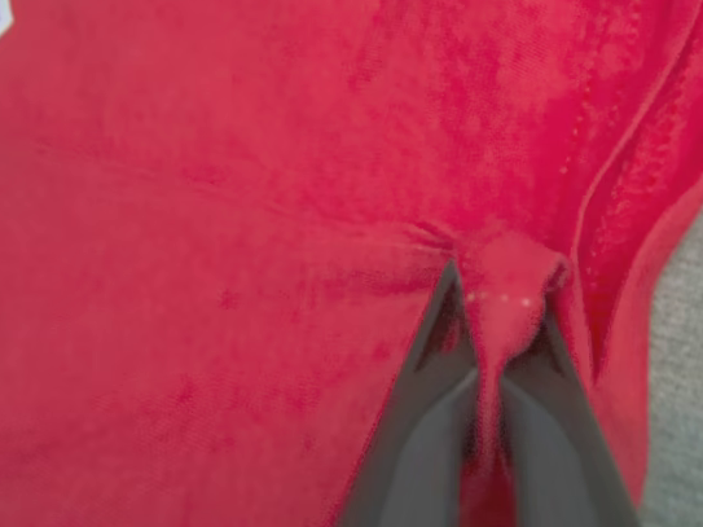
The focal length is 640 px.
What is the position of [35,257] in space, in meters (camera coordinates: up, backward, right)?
(0.002, -0.130, -0.058)

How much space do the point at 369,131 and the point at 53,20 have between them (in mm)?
81

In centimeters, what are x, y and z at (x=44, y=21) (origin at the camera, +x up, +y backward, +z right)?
(5.3, -14.6, -6.6)

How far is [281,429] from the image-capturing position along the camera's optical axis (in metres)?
0.104

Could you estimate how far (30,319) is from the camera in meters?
0.128

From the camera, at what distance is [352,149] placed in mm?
111

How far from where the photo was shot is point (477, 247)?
0.093m

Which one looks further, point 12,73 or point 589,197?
point 12,73

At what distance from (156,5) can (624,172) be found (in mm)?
101

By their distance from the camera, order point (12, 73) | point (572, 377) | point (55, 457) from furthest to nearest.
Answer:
1. point (12, 73)
2. point (55, 457)
3. point (572, 377)

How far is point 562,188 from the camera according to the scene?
0.095 meters

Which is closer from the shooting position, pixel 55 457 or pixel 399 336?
pixel 399 336

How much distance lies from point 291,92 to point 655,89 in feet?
0.209

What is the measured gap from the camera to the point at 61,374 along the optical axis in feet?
0.402

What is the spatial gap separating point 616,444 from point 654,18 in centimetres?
6.6

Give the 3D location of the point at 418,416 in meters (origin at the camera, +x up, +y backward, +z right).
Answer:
(-0.017, -0.073, 0.008)

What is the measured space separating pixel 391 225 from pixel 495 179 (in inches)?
0.72

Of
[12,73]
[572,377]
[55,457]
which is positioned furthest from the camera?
[12,73]

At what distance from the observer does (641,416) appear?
0.087m

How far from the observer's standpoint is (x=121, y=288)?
121 mm

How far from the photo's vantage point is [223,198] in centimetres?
11.8

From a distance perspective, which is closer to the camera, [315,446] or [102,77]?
[315,446]

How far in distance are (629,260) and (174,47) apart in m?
0.096
